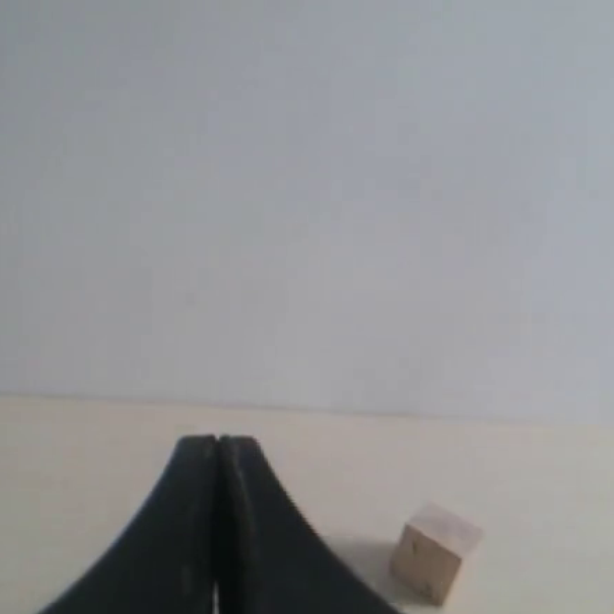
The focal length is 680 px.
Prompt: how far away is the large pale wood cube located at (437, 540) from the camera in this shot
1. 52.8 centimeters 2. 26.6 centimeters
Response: 1

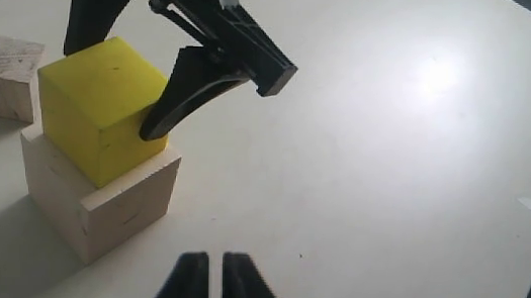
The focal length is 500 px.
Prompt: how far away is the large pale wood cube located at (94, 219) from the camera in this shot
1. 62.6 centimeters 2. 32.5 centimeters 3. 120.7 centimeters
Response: 2

